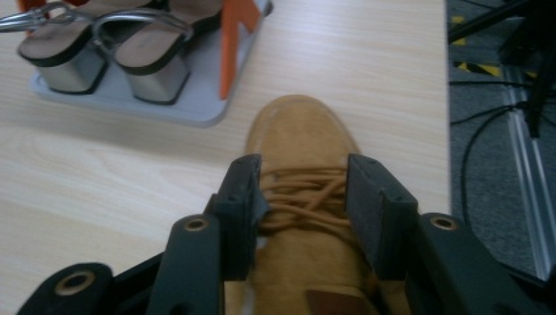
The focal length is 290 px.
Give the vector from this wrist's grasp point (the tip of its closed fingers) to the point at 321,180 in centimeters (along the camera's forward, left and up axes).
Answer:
(6.3, -1.8, -0.8)

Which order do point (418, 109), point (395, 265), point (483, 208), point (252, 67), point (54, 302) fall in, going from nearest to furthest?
point (54, 302) → point (395, 265) → point (418, 109) → point (252, 67) → point (483, 208)

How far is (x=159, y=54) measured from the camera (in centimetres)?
26.9

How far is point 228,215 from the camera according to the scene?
0.075 m

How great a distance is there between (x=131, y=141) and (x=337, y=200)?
23.6cm

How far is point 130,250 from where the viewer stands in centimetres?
25.0

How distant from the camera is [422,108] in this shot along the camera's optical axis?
298mm

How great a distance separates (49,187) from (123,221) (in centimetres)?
9.4

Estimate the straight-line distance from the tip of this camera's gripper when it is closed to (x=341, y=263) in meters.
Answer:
0.066

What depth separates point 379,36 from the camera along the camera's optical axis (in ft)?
1.144

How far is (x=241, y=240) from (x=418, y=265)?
45 mm

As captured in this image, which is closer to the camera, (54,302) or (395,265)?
(54,302)

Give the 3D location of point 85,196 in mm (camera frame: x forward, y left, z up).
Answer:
(276, 187, -38)

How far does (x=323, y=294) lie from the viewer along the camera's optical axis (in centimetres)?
13.9

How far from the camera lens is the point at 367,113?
0.984 feet

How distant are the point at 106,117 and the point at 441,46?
397 millimetres

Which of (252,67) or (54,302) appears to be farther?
(252,67)

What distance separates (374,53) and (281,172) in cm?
23.2

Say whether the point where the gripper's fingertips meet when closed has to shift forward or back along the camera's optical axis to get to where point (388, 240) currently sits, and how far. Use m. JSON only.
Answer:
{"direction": "back", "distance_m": 0.036}

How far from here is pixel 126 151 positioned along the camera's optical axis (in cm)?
29.6

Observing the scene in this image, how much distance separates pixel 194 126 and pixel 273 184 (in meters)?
0.163

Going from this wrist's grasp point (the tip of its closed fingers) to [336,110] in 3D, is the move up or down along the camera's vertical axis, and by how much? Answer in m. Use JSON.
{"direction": "up", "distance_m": 0.056}

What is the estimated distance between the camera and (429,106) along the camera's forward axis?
0.298 metres

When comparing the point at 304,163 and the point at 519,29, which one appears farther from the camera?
the point at 519,29

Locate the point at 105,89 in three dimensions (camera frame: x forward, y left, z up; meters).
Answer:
(0.321, 0.195, 0.077)

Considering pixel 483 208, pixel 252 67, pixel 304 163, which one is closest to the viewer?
pixel 304 163

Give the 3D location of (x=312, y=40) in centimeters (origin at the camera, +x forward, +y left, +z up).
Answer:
(35.3, -4.4, 14.6)
